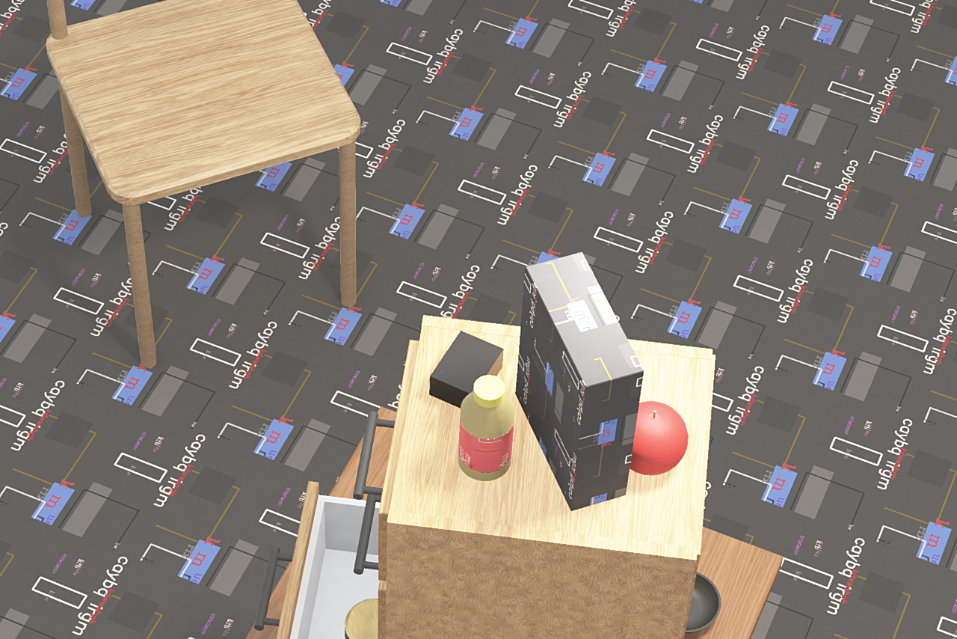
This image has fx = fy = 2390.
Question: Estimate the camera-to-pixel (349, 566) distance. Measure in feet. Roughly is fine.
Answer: 9 ft

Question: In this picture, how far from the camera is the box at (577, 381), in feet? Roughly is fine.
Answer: 7 ft

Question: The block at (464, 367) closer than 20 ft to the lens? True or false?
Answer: True

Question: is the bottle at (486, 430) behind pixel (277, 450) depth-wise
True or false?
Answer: False

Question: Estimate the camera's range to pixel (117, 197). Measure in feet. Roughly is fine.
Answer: 13 ft

